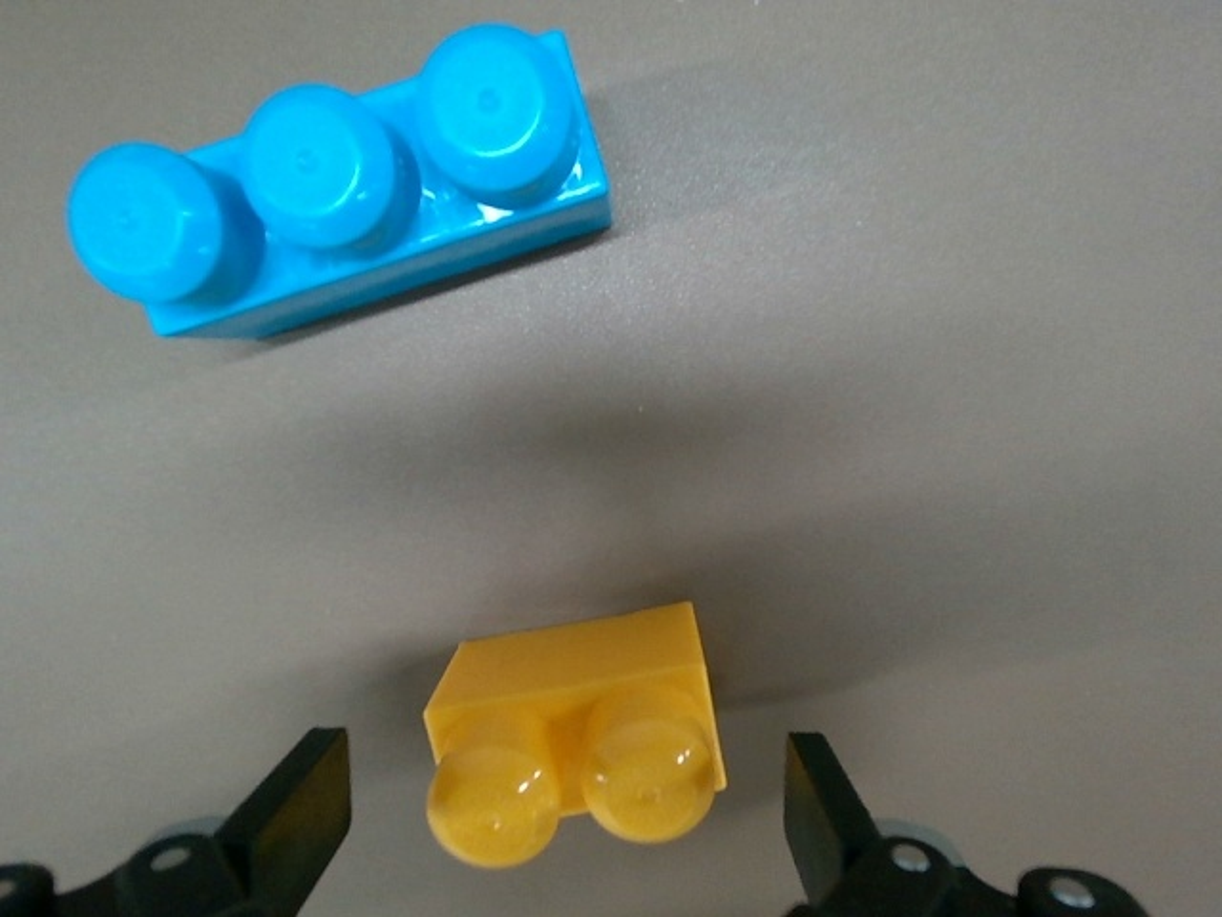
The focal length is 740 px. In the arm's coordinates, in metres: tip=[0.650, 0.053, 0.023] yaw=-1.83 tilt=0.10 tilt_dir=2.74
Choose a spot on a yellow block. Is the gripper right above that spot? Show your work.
Yellow block: at (569, 717)
Going straight down, the gripper lands at: (570, 746)
Offset right in the image ≈ 0.001 m
Offset up in the image ≈ 0.009 m
Image right, in the arm's axes = (cos(yaw), sin(yaw)) = (cos(-1.83), sin(-1.83)) = (-0.256, -0.967)
Image up, in the arm's axes = (-sin(yaw), cos(yaw)) = (0.967, -0.256)
Move = offset right * image right + offset up * image up = 0.001 * (-0.256, -0.967) + 0.009 * (0.967, -0.256) = (0.008, -0.003) m
Goal = tip + move = (0.650, 0.053) + (0.008, -0.003) = (0.658, 0.050) m
Length of the move = sqrt(0.008^2 + (-0.003)^2) = 0.009 m
Lined up (within 0.02 m)? 0.009 < 0.02, so yes
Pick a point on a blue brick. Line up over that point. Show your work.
Blue brick: at (346, 201)
Going straight down, the gripper lands at: (570, 746)
Offset right in the image ≈ -0.032 m
Offset up in the image ≈ 0.114 m
Image right, in the arm's axes = (cos(yaw), sin(yaw)) = (cos(-1.83), sin(-1.83)) = (-0.256, -0.967)
Image up, in the arm's axes = (-sin(yaw), cos(yaw)) = (0.967, -0.256)
Move = offset right * image right + offset up * image up = -0.032 * (-0.256, -0.967) + 0.114 * (0.967, -0.256) = (0.118, 0.002) m
Goal = tip + move = (0.650, 0.053) + (0.118, 0.002) = (0.768, 0.055) m
Length of the move = sqrt(0.118^2 + 0.002^2) = 0.118 m
Lined up already (within 0.02 m)? 0.118 >= 0.02, so no
